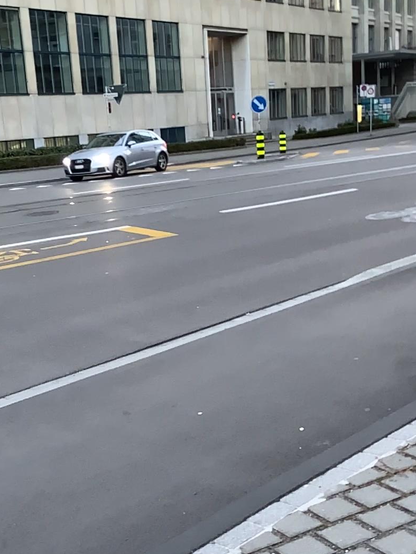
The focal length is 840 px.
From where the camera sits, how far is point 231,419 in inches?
179

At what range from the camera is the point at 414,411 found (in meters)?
4.42

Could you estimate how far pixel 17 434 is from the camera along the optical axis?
465 cm

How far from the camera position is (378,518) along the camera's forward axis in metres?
3.29

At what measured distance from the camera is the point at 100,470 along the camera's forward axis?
4.03 m

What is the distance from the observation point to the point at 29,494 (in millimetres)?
3836

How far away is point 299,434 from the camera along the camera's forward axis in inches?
168
